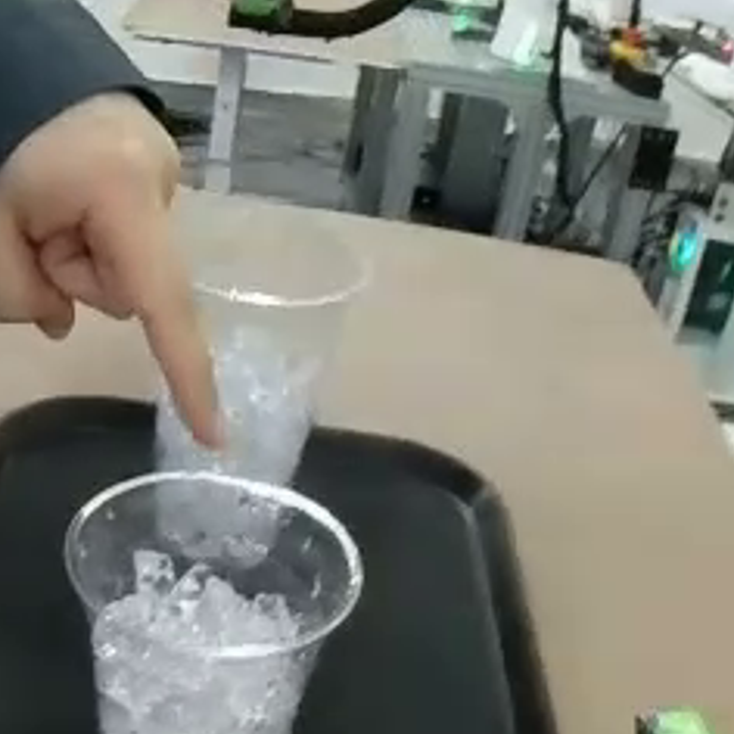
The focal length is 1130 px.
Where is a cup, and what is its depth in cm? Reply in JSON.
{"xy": [172, 648], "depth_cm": 31.5}
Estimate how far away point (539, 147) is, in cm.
226.9
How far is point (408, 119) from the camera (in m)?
2.35
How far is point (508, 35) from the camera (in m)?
2.26
